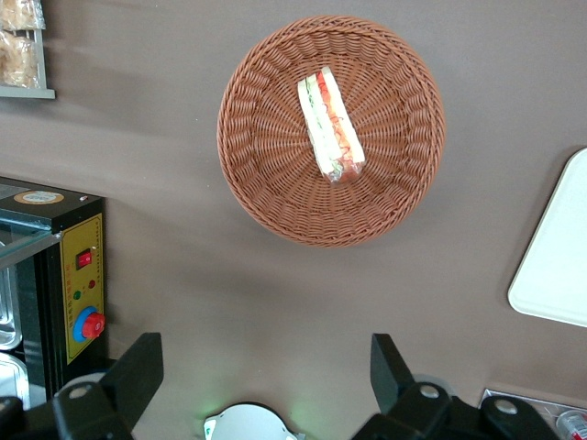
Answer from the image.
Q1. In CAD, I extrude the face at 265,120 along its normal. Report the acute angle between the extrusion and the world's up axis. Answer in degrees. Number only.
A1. 6

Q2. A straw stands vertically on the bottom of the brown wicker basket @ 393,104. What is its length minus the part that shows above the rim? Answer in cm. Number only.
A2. 4.4

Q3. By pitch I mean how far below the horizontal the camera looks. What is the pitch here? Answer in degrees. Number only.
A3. 71

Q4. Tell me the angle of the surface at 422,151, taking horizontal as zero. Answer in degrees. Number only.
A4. 63

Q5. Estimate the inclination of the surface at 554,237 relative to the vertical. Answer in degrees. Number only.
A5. 89

